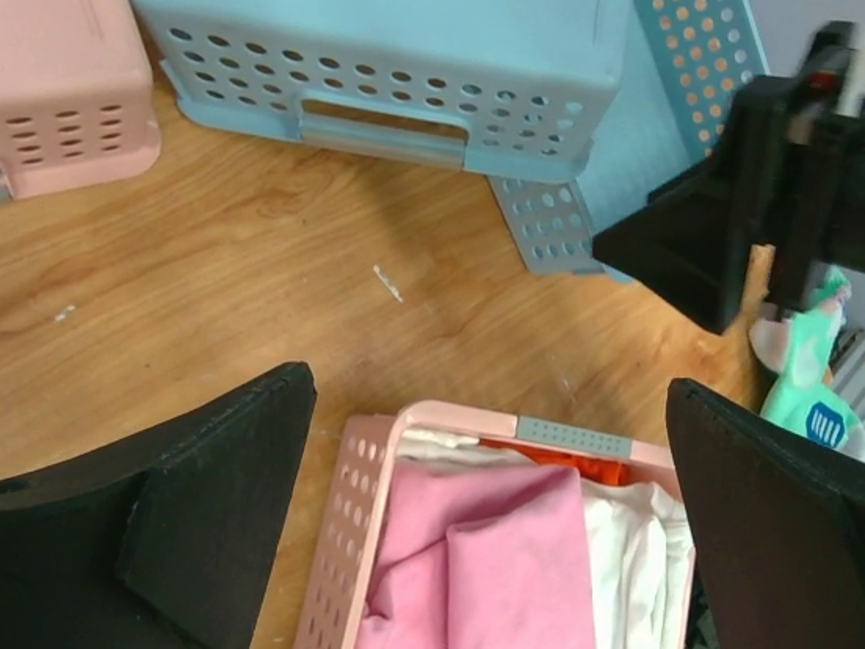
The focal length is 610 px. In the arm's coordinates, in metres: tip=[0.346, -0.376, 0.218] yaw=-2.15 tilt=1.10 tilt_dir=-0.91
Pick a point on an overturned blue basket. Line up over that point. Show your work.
Overturned blue basket: pixel (386, 21)
Spot straight below the gripper: (284, 382)
Offset right in the picture ≈ -0.001 m
Offset up in the picture ≈ 0.135 m
Picture right, in the arm's axes = (cos(yaw), sin(yaw)) = (cos(-2.15), sin(-2.15)) = (-0.547, -0.837)
Picture up, in the arm's axes = (-sin(yaw), cos(yaw)) = (0.837, -0.547)
Move = offset right * picture right + offset up * picture up = -0.001 * (-0.547, -0.837) + 0.135 * (0.837, -0.547) = (0.114, -0.073) m
New position = tip + move = (0.346, -0.376) + (0.114, -0.073) = (0.460, -0.449) m
Length of the move = sqrt(0.114^2 + (-0.073)^2) = 0.135 m
Lined up before the move (within 0.02 m)? 0.135 >= 0.02, so no
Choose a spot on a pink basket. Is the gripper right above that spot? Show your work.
Pink basket: pixel (339, 538)
Spot straight below the gripper: (284, 382)
Offset right in the picture ≈ 0.023 m
Offset up in the picture ≈ -0.074 m
Picture right, in the arm's axes = (cos(yaw), sin(yaw)) = (cos(-2.15), sin(-2.15)) = (-0.547, -0.837)
Picture up, in the arm's axes = (-sin(yaw), cos(yaw)) = (0.837, -0.547)
Move = offset right * picture right + offset up * picture up = 0.023 * (-0.547, -0.837) + (-0.074) * (0.837, -0.547) = (-0.075, 0.021) m
New position = tip + move = (0.346, -0.376) + (-0.075, 0.021) = (0.271, -0.355) m
Length of the move = sqrt((-0.075)^2 + 0.021^2) = 0.078 m
Lined up (within 0.02 m)? 0.078 >= 0.02, so no
